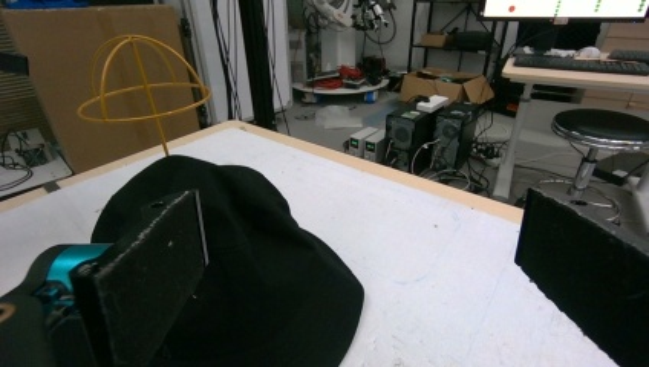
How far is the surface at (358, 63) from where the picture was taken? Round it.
approximately 12 feet
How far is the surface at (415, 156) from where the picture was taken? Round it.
approximately 6 feet
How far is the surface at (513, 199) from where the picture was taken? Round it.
approximately 5 feet
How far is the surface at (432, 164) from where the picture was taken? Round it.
approximately 6 feet
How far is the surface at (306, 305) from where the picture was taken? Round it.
approximately 1 foot
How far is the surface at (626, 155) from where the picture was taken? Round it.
approximately 6 feet
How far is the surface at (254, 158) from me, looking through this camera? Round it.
approximately 2 feet
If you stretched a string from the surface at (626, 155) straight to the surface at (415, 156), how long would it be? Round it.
approximately 4 feet
